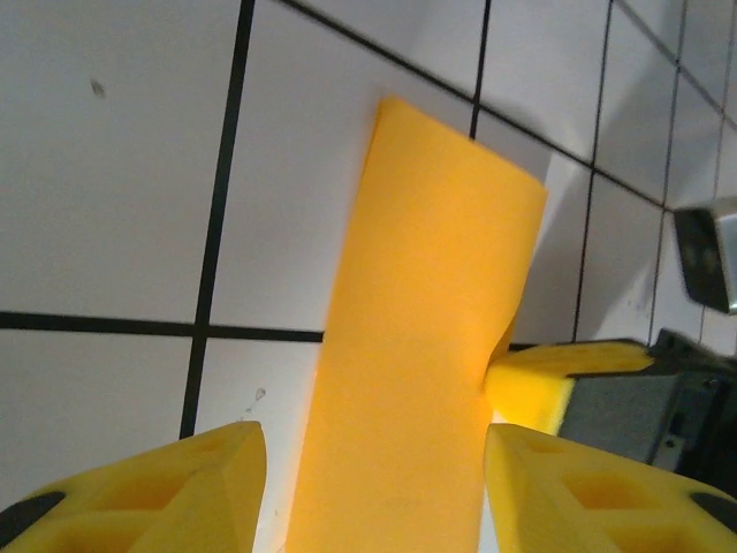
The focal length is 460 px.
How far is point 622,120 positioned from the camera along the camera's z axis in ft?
0.88

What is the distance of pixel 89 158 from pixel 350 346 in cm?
9.3

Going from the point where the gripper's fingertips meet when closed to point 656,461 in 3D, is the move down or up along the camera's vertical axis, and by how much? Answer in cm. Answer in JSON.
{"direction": "down", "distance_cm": 3.2}

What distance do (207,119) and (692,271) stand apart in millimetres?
190

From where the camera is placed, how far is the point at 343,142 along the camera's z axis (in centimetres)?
15.0

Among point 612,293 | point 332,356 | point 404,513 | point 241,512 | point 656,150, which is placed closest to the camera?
point 241,512

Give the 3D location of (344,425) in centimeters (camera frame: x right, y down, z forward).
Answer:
(-0.7, 5.0, 15.5)

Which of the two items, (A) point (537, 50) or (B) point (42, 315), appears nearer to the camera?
(B) point (42, 315)

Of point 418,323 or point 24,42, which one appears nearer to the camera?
point 24,42

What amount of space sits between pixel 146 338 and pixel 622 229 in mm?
267

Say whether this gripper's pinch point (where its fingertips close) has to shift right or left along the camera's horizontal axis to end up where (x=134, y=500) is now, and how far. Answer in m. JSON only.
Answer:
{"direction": "left", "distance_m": 0.038}

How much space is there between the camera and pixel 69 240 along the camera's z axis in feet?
0.34

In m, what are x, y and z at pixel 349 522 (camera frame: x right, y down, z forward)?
(-0.006, 0.085, 0.158)

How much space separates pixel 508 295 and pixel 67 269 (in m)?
0.16

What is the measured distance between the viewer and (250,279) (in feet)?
0.44

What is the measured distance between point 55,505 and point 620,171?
29.8cm

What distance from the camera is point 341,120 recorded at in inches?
5.86

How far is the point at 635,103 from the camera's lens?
27.6 cm

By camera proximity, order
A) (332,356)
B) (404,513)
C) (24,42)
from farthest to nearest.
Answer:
1. (404,513)
2. (332,356)
3. (24,42)

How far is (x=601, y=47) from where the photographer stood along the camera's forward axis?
24.8cm

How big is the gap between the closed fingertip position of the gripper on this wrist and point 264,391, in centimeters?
5.4

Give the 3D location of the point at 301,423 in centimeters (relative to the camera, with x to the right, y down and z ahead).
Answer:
(-2.1, 4.6, 14.6)

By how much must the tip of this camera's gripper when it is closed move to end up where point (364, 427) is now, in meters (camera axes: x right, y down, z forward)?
(-0.002, 0.018, 0.066)

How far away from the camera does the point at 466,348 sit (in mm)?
187

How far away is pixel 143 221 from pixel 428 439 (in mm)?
128

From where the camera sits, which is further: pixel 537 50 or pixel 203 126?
pixel 537 50

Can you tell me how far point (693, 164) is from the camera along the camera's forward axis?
1.111 ft
